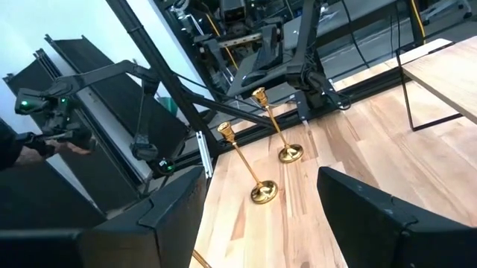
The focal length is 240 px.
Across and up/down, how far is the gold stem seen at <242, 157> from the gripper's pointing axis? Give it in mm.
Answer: left: 13, down: 171
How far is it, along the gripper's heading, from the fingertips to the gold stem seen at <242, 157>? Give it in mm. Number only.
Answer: 366
